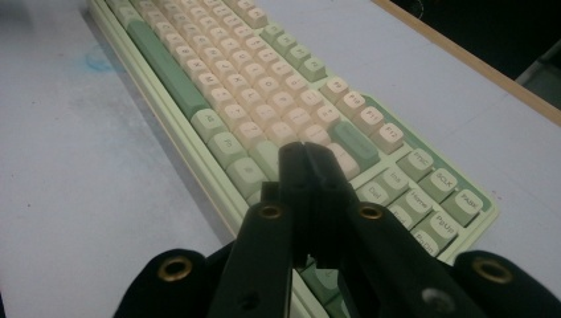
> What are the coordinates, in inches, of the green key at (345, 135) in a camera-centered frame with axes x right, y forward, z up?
(1.8, 7.7, 0.6)
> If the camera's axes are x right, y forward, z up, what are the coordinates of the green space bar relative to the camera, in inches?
(-2.5, 7.8, 1.7)
